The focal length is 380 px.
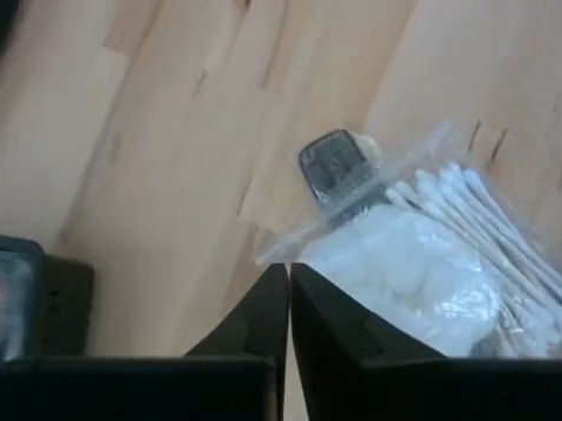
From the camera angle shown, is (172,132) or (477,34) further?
(172,132)

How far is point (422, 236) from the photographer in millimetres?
157

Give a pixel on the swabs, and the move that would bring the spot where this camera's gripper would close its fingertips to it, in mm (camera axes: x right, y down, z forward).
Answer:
(478, 222), offset (75, -15, 45)

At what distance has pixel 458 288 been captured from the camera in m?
0.151

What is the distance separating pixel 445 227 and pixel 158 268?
0.135 meters

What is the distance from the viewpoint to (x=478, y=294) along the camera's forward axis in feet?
0.489

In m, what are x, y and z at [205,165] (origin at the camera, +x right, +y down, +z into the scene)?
(-0.038, -0.023, 0.190)

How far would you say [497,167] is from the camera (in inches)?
6.31

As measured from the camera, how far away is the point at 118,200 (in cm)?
20.0

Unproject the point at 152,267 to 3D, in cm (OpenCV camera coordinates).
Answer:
(-6.6, 2.9, 19.2)

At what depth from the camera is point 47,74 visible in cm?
22.0

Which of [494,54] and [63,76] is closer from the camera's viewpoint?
[494,54]

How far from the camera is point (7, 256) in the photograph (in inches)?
6.52

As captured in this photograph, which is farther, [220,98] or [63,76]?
[63,76]

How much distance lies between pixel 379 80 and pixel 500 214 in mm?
77

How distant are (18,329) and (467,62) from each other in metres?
0.225

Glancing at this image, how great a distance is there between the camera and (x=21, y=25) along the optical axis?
0.748 feet

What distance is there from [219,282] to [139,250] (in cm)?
4.7
